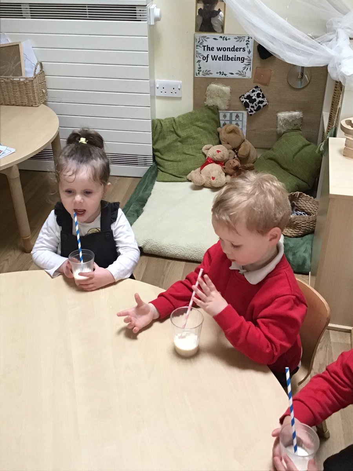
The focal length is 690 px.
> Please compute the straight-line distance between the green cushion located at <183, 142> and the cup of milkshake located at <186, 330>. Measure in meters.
1.785 meters
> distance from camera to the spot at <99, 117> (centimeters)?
321.4 centimeters
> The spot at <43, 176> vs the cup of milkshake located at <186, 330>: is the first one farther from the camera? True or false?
true
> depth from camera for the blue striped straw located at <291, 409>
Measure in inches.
55.4 inches
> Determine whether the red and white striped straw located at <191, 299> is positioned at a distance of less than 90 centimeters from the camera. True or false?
false
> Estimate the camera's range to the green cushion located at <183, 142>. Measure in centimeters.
324.4 centimeters
